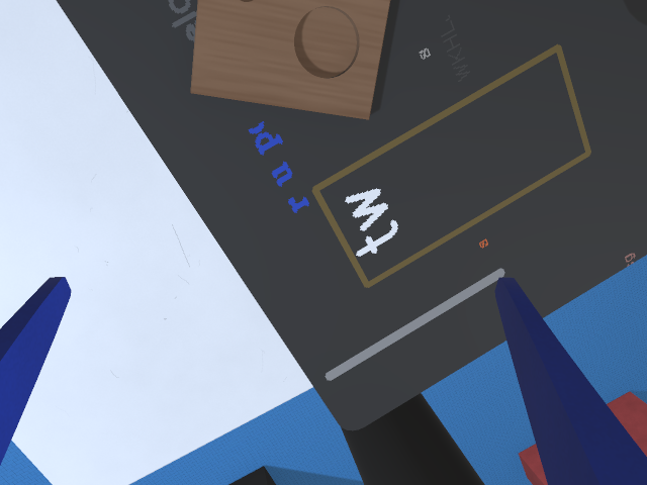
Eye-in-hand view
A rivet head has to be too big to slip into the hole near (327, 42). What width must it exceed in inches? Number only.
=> 1.3
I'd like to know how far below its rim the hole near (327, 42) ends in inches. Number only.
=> 0.2
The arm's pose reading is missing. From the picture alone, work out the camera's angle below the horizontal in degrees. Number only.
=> 67
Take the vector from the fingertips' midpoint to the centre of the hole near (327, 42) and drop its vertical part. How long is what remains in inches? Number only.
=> 3.0
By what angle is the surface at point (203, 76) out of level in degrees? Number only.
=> 0
